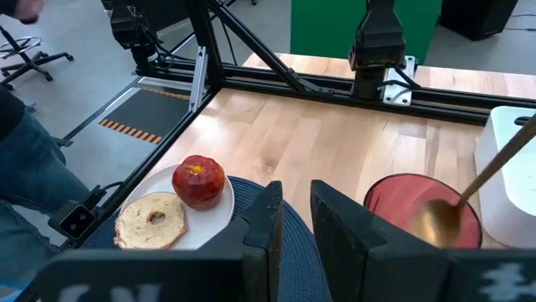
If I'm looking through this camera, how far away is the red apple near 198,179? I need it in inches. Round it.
It's about 15 inches away.
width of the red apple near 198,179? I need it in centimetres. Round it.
It's about 7 centimetres across.
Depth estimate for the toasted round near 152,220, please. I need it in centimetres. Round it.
Its depth is about 43 centimetres.
